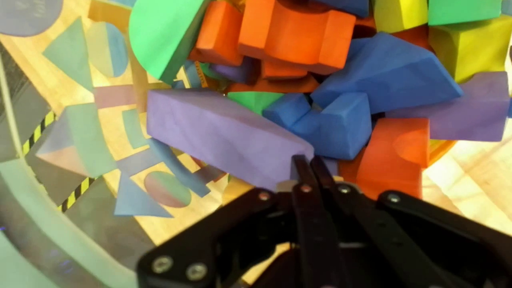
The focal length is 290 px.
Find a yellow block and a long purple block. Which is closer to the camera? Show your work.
Yellow block: pixel (472, 47), depth ≈ 15.9 cm
Long purple block: pixel (224, 134), depth ≈ 18.7 cm
Comparison: 15.9 < 18.7
Answer: yellow block
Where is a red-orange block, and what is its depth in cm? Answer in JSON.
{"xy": [390, 153], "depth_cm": 16.6}
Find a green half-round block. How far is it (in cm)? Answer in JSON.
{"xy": [162, 36], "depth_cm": 18.1}
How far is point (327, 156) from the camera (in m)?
0.184
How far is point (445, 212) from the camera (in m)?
0.110
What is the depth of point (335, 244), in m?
0.086
